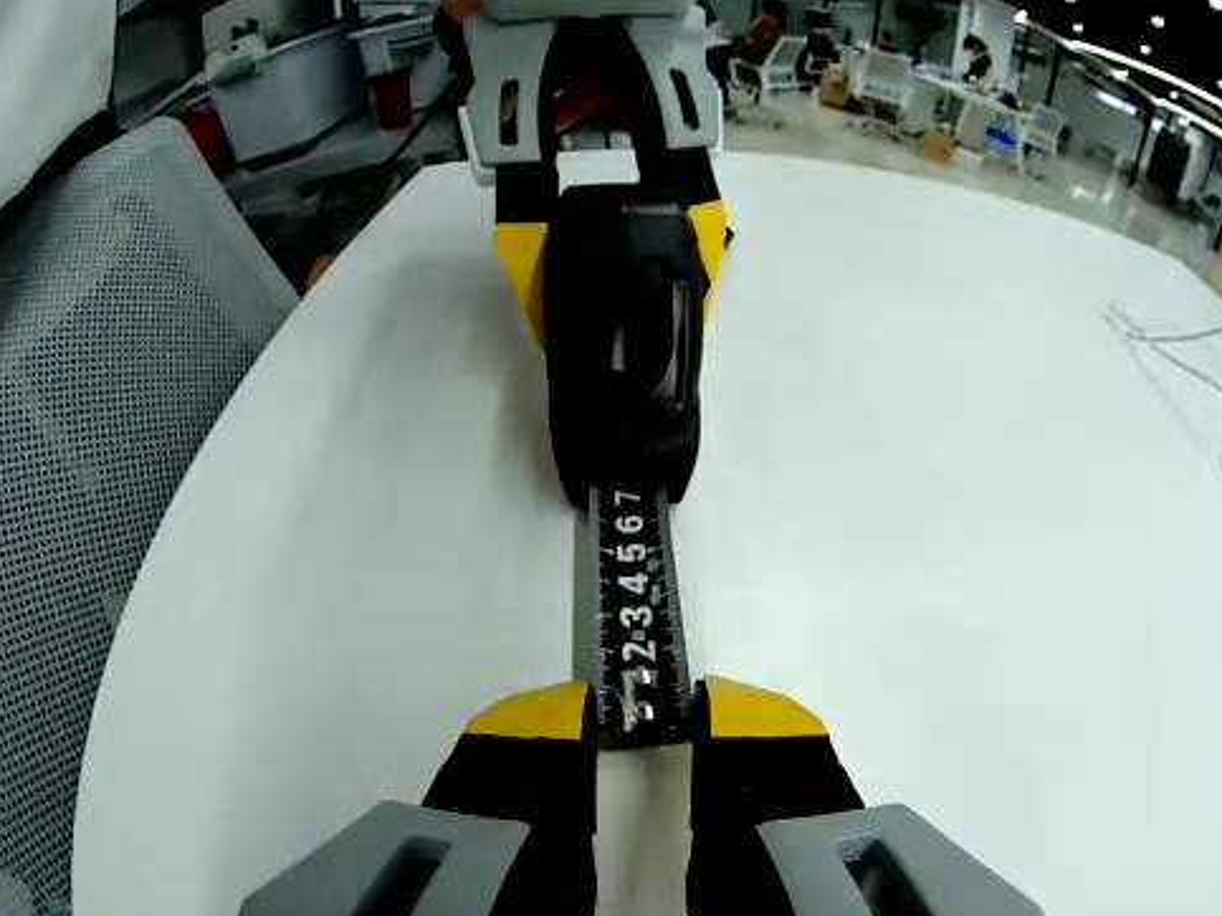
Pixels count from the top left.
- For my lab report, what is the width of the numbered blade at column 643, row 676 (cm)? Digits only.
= 2.1
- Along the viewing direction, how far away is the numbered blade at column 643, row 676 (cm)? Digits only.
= 11.5
